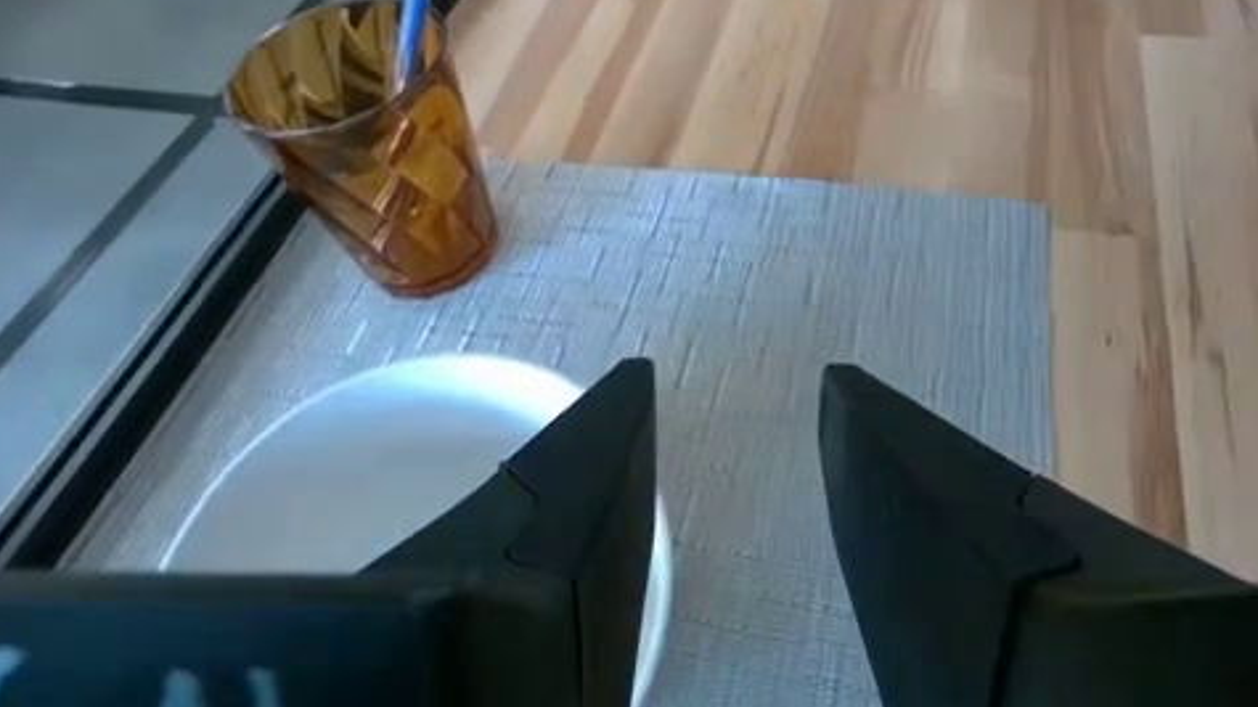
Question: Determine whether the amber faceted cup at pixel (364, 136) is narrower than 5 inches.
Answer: Yep.

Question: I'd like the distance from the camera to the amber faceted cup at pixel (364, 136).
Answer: It's about 32.3 centimeters away.

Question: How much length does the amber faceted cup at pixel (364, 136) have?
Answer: About 13.4 centimeters.

